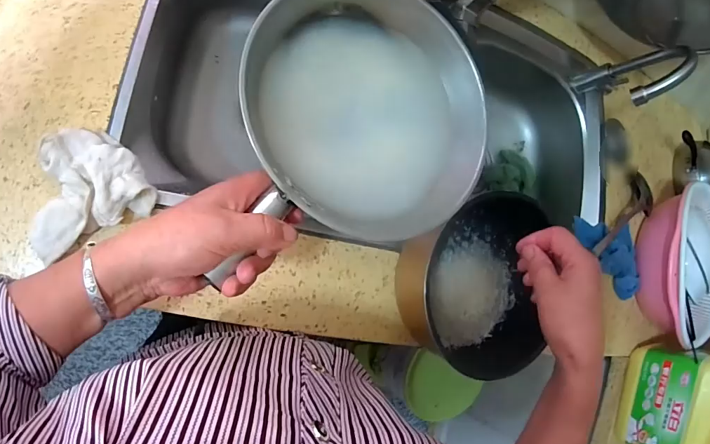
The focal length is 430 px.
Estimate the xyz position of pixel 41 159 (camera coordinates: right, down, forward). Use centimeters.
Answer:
(-32.8, -7.0, 36.8)

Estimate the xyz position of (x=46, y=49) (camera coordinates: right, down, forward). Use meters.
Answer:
(-0.351, -0.212, 0.383)

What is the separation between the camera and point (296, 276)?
479mm

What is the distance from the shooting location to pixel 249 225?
0.290 meters

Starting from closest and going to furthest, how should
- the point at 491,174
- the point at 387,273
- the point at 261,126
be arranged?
the point at 261,126
the point at 387,273
the point at 491,174

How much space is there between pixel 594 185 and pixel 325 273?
506mm

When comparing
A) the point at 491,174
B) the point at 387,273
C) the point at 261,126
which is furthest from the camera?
the point at 491,174

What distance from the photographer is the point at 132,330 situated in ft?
3.557

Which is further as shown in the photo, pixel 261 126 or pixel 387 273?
pixel 387 273

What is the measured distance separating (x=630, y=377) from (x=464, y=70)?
0.676 m

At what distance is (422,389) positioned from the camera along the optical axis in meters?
1.012

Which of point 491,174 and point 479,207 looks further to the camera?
point 491,174

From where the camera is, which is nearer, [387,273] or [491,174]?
[387,273]

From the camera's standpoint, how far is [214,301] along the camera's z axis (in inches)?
17.62

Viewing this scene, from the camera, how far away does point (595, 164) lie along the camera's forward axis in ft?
2.211

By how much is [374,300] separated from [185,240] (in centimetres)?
28.9

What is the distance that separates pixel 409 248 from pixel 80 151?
0.382 metres

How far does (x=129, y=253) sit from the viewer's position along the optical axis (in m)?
0.265

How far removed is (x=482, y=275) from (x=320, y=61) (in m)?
0.318

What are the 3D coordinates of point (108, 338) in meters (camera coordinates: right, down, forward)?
(-0.698, 0.343, 1.069)

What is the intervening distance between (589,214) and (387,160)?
1.537 feet

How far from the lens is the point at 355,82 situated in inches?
15.56

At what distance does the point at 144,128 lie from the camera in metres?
0.443
